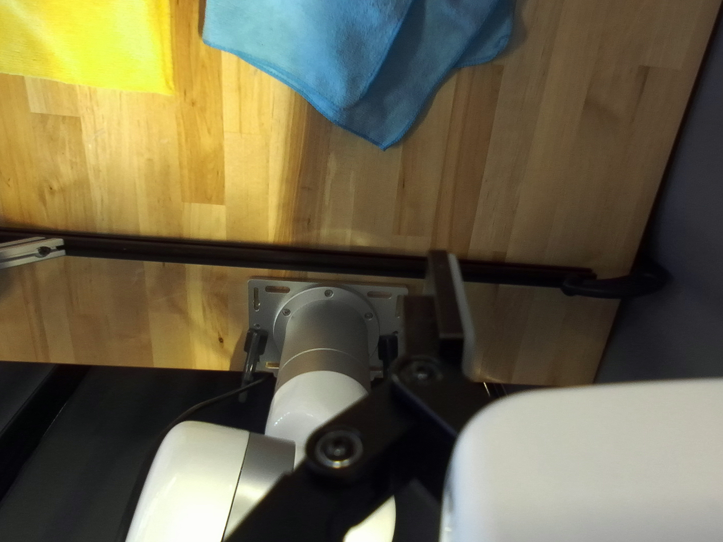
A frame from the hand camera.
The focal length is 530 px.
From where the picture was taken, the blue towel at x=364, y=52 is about 494 mm away.
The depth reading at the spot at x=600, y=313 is 648 mm.
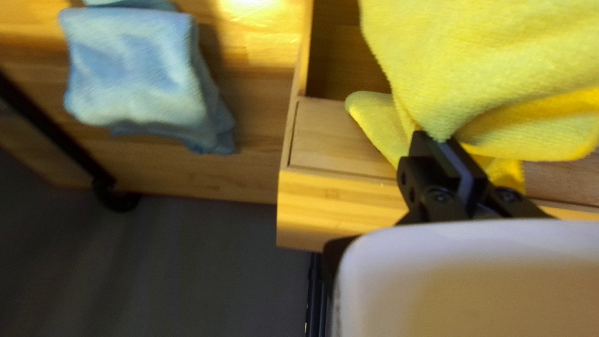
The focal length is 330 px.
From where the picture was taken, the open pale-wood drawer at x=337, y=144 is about 277 mm away.
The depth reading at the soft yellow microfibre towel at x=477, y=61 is 119 mm.
